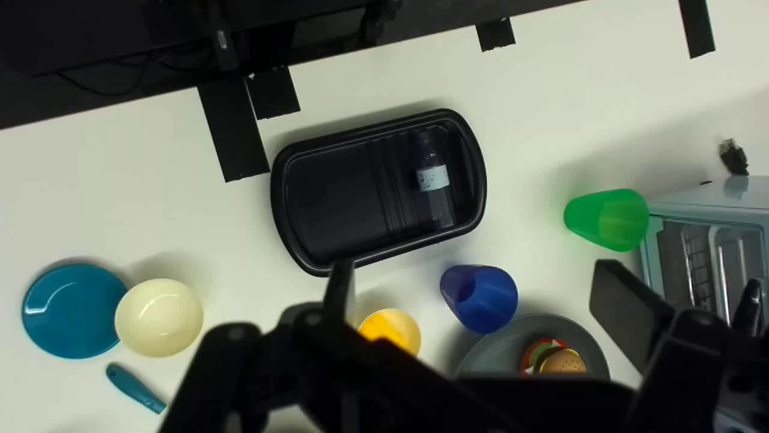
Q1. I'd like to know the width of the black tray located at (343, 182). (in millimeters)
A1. Something like 152 mm.

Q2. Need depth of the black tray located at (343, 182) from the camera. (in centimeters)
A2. Close to 51.9 cm.

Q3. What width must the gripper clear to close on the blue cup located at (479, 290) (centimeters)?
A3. Maybe 7.6 cm.

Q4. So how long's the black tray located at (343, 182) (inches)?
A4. Estimated 10.1 in.

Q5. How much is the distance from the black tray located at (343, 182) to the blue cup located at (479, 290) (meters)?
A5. My estimate is 0.199 m.

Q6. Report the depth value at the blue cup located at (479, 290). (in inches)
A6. 19.4 in, roughly.

